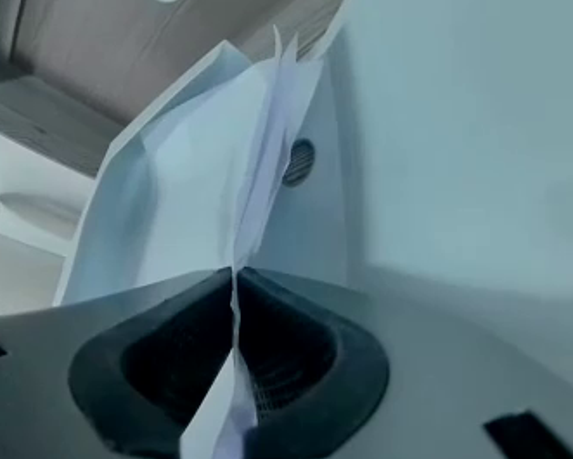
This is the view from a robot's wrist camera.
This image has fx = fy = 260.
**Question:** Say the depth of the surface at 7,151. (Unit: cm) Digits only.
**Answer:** 50.2

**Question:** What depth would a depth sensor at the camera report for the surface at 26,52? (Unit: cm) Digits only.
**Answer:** 23.1

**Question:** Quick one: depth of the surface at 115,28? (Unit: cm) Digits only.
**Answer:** 23.4

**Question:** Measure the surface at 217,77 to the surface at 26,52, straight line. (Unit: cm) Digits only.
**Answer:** 41.2

